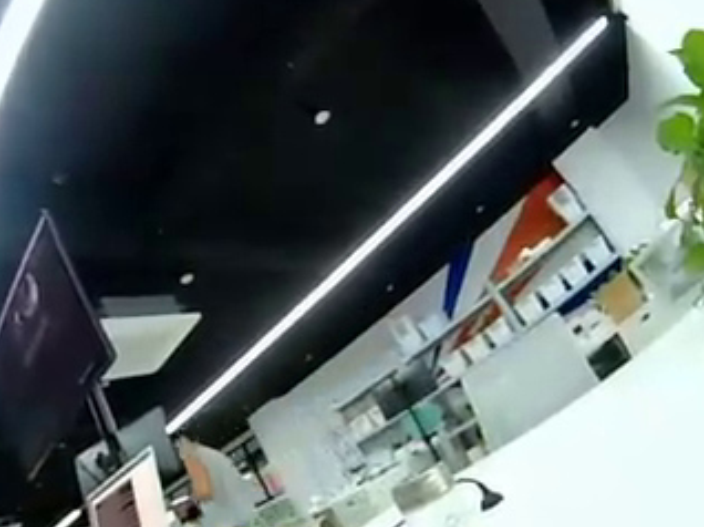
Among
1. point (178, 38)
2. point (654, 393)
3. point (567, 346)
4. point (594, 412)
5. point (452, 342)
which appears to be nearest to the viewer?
point (654, 393)

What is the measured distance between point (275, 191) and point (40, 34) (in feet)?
6.74

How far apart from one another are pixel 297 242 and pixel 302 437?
97.28 inches

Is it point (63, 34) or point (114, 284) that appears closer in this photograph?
point (63, 34)

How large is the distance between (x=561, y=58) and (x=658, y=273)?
95.20 inches

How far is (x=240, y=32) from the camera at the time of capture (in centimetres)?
225.3

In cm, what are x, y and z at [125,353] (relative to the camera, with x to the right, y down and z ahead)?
(-177.5, 69.0, 331.9)

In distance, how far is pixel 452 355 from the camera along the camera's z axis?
539.8 cm

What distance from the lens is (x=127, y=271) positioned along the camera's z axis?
10.264 feet

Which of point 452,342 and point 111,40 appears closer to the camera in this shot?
point 111,40

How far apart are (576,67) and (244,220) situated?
364.5 cm

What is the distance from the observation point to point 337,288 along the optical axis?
195.08 inches

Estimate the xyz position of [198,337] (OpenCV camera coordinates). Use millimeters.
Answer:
(-1458, 699, 4235)

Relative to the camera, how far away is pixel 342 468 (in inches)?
194.94

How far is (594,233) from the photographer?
4.67m

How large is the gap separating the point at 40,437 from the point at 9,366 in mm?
200

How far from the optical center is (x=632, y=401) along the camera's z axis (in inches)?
24.69

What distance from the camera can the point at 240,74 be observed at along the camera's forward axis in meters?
2.47

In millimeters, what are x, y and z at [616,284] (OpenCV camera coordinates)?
(1736, 80, 2695)

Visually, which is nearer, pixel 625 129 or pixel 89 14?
pixel 89 14

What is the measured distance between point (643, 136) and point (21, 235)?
5.85 m

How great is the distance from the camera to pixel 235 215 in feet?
11.00

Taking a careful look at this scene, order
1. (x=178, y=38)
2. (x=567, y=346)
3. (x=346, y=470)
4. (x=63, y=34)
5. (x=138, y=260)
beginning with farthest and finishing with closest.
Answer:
(x=346, y=470)
(x=138, y=260)
(x=178, y=38)
(x=63, y=34)
(x=567, y=346)
